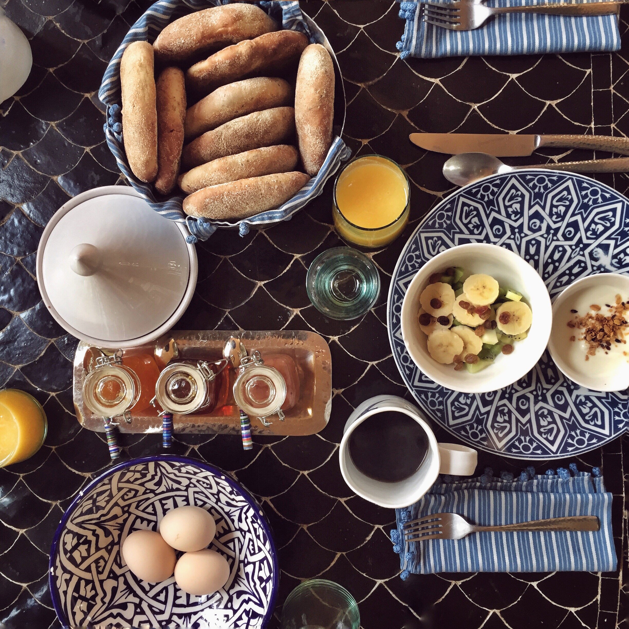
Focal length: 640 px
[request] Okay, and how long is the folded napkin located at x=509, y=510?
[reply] approx. 0.226 m
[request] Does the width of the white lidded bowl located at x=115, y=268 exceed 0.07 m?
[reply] yep
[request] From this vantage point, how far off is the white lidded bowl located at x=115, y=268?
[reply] approx. 0.593 m
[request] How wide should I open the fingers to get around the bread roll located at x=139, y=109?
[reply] approx. 0.029 m
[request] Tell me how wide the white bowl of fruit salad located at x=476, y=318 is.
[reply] approx. 0.144 m
